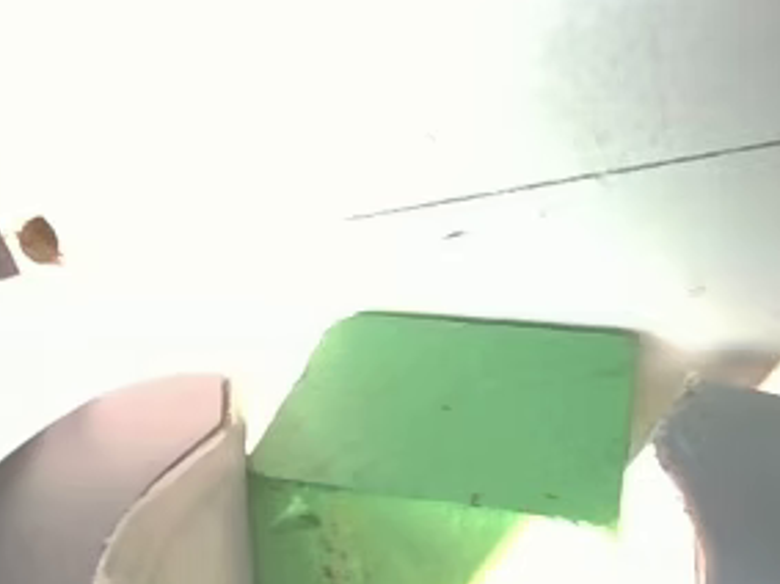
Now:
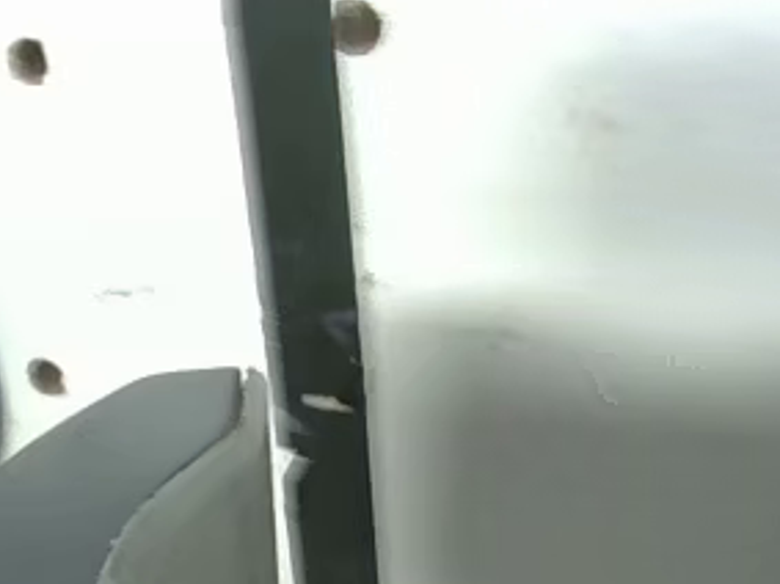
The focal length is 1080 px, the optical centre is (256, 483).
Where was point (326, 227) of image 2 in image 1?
out of view
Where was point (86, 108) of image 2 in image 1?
out of view
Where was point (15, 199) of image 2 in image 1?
out of view
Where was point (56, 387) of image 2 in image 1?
out of view
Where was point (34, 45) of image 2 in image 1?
out of view
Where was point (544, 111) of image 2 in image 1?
out of view
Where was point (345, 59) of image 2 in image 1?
out of view
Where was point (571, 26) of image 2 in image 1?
out of view
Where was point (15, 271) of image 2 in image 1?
out of view
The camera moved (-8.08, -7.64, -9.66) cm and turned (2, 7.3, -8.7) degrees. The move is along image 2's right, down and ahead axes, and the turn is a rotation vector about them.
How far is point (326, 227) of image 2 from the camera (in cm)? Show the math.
In image 1: out of view, so can't triangulate
Depth by eye ~ 20.6 cm
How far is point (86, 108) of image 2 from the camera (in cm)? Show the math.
In image 1: out of view, so can't triangulate
Depth by eye ~ 20.7 cm
